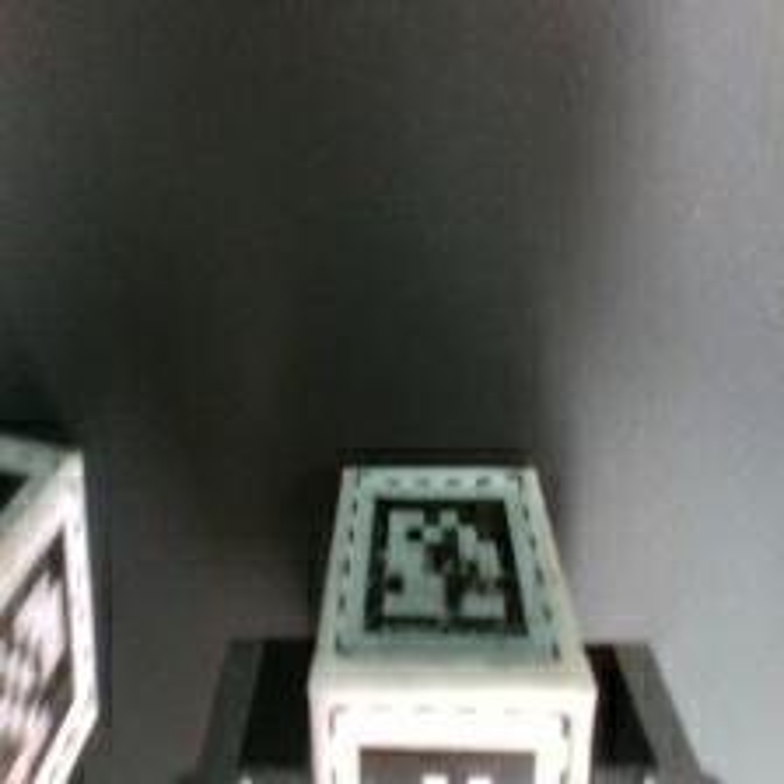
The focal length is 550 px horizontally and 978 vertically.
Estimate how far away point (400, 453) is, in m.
0.092
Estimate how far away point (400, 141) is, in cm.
8.2
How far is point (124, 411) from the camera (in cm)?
9.2
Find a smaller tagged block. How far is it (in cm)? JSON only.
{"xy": [449, 652], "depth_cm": 6.1}
